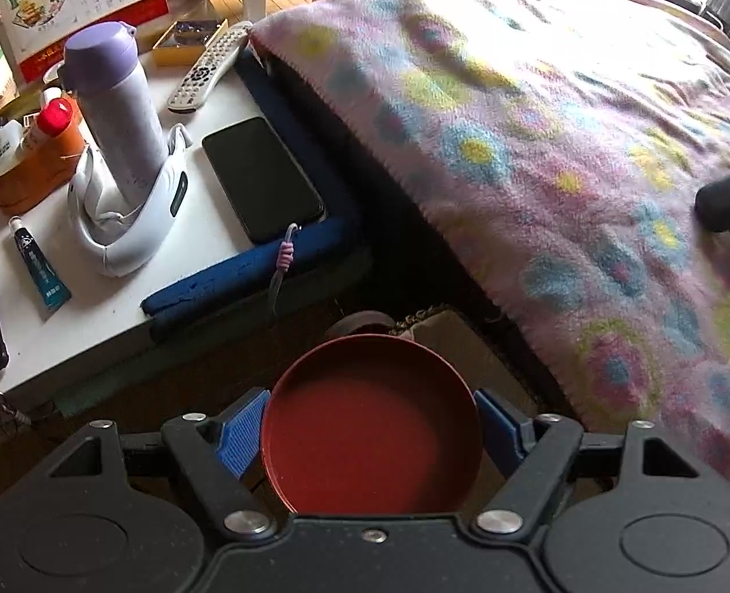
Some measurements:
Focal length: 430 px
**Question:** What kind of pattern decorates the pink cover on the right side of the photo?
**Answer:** Floral

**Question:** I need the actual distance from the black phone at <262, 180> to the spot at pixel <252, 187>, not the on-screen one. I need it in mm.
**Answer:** 13 millimetres

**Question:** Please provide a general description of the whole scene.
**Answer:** A dark gripper with blue pads is positioned around a round red object in the foreground. To the left, a white tabletop with dark blue edging holds several everyday items, including a remote control and a phone. To the right, a soft, colourful cover is spread over a broad surface.

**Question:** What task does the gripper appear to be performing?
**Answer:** The gripper appears to be holding or grasping a round red object between its jaws.

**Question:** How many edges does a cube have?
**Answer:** A cube has twelve edges.

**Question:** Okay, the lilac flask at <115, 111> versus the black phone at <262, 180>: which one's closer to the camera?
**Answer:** the lilac flask

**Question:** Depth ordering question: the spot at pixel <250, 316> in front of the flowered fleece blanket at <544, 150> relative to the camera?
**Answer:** no

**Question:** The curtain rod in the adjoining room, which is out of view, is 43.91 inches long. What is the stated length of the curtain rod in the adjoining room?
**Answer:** The curtain rod is stated to be 43.91 inches long.

